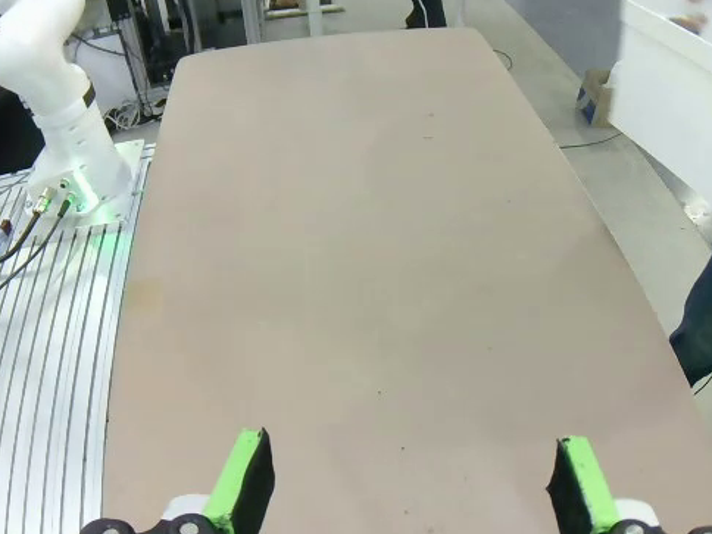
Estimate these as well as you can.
[request] From the camera's point of view, is point [290, 66] more than 500 mm away? Answer in JSON.
[reply] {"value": true}
[request] Find the depth of point [512, 30]. Use mm. Answer in JSON.
[reply] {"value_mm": 3010}
[request] Does point [91, 390] or point [540, 353] sit farther from the camera? Answer in JSON.
[reply] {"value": "point [91, 390]"}
[request] How distant is point [231, 84] from point [91, 390] (mm)? Answer in JSON.
[reply] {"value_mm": 564}
